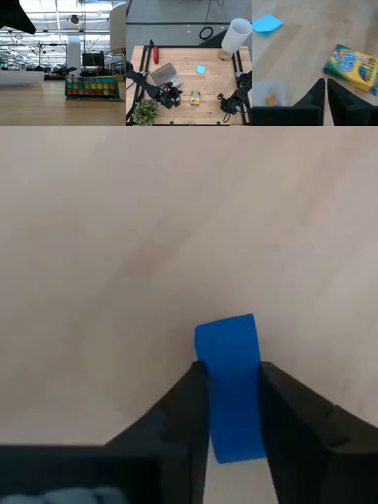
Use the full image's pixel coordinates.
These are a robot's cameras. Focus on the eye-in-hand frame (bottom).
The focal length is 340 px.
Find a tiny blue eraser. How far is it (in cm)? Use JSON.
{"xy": [228, 378], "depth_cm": 10.5}
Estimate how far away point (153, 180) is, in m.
0.118
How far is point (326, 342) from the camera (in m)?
0.118
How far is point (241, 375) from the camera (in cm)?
10.5
